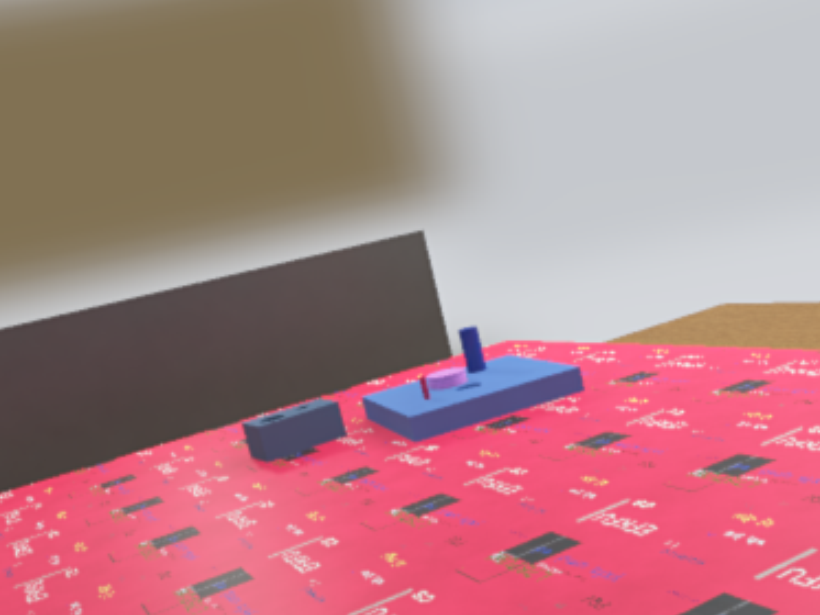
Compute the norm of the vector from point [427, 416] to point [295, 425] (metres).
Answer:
0.16 m
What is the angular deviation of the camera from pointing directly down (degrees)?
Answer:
85 deg
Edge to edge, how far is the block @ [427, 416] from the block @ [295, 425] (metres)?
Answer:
0.04 m
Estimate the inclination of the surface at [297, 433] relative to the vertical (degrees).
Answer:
0 deg
